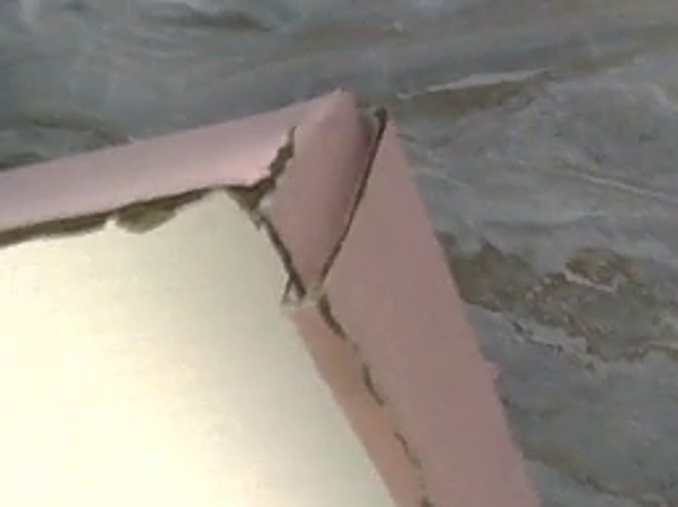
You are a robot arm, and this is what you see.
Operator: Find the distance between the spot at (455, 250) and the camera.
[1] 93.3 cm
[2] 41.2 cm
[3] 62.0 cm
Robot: [2] 41.2 cm
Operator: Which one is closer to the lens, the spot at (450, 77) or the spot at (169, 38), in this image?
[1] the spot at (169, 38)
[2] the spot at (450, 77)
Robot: [2] the spot at (450, 77)
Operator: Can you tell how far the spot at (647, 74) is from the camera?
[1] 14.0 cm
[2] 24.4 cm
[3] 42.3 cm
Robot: [3] 42.3 cm
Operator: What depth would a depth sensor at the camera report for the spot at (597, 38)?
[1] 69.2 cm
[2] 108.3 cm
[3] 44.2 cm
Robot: [3] 44.2 cm
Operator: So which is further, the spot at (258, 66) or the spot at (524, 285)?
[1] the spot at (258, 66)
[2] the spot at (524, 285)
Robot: [1] the spot at (258, 66)
